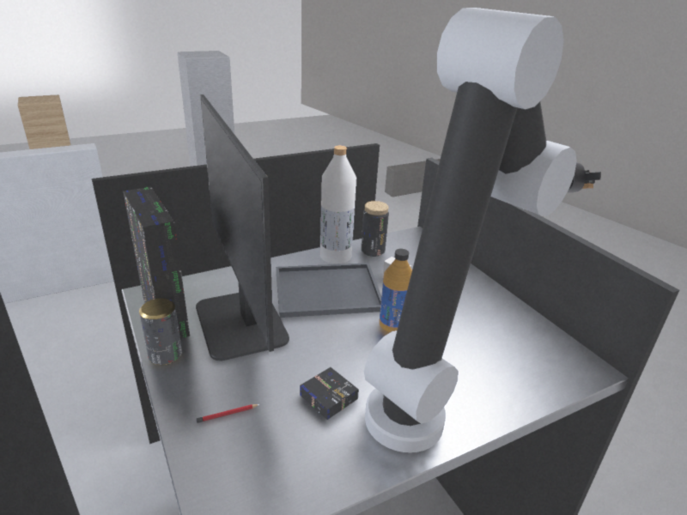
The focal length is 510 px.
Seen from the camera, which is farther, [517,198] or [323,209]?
[323,209]

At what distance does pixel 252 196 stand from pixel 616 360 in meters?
0.819

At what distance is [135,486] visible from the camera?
175.5 centimetres

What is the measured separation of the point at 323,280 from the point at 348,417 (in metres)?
0.453

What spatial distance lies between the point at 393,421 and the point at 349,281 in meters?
0.488

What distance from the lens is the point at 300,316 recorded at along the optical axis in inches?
46.24

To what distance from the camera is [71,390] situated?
2.118 m

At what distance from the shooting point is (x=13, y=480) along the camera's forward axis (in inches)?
34.73

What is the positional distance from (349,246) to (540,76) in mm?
798

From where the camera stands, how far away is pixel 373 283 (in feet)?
4.202

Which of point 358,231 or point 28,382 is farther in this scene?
point 358,231

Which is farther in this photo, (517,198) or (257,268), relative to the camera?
(257,268)

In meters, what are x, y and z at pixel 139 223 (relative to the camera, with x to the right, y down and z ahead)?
(-0.383, -0.064, 0.956)

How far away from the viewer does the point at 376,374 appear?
2.779 ft

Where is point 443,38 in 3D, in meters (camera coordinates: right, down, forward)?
(0.129, -0.283, 0.658)

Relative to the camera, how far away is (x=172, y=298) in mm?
1031

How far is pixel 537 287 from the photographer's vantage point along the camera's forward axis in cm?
121.6
